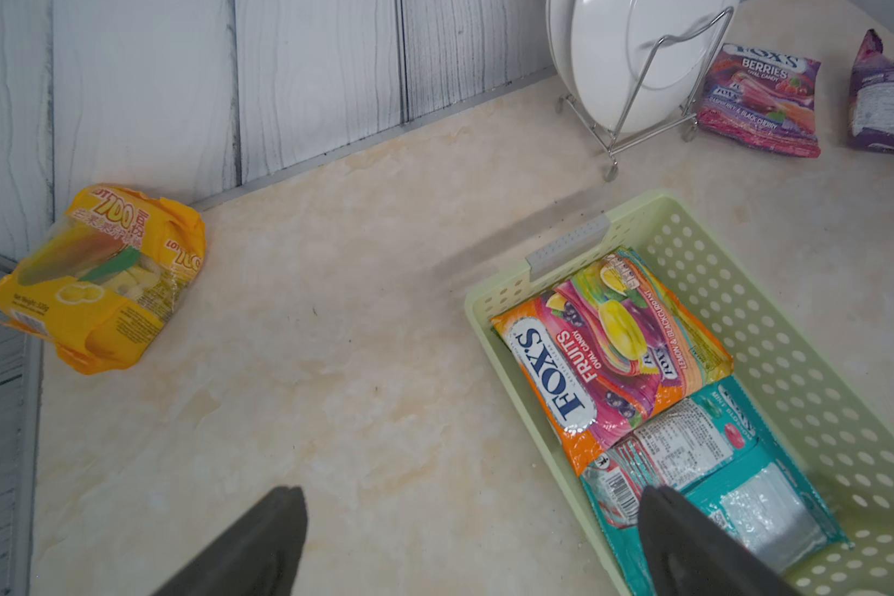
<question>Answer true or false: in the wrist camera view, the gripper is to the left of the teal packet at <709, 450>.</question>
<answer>true</answer>
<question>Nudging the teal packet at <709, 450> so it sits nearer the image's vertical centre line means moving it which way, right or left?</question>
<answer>left</answer>
